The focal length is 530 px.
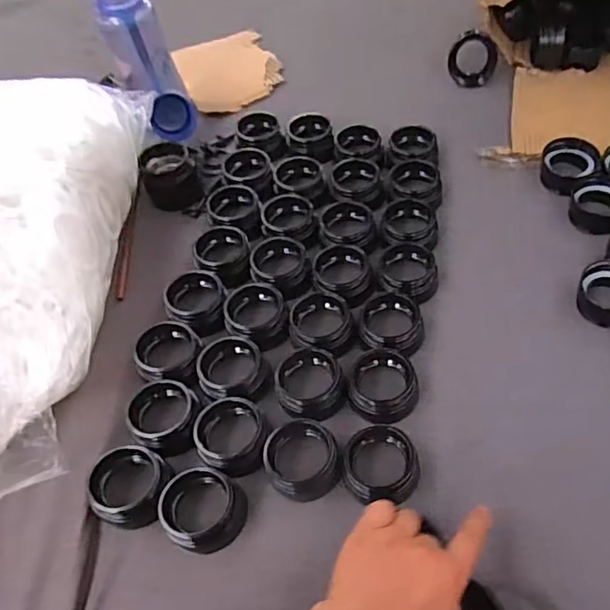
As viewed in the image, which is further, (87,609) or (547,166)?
(547,166)

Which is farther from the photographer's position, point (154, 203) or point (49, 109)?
point (154, 203)

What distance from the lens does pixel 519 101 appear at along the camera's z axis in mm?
767

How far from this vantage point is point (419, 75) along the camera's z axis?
0.835m

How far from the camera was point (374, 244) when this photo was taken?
24.43 inches

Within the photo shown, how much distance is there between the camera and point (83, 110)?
63.5cm

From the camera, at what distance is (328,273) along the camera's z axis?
0.586 meters

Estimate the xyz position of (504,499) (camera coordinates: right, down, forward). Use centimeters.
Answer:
(17.6, 17.0, 42.7)

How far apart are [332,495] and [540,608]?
0.630 feet

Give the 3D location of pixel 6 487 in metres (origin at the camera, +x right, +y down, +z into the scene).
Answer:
(-0.223, 0.141, 0.423)

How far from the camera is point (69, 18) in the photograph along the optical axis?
1099 mm

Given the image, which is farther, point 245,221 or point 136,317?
point 245,221

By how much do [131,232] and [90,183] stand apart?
0.111 m

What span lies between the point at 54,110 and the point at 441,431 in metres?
0.511

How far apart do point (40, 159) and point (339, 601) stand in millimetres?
469

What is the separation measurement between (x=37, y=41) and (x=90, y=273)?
65.6cm

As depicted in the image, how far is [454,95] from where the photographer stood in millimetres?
804

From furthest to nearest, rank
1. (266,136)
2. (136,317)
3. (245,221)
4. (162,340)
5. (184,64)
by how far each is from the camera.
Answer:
(184,64) > (266,136) > (245,221) > (136,317) > (162,340)

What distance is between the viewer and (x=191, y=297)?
1.964 ft

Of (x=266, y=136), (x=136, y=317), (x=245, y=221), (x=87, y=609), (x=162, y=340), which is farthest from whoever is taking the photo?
(x=266, y=136)

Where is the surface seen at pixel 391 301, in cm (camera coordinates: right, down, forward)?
(8.9, -0.2, 53.3)

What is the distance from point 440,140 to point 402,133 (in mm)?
60

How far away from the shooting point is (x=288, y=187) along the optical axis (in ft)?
2.286
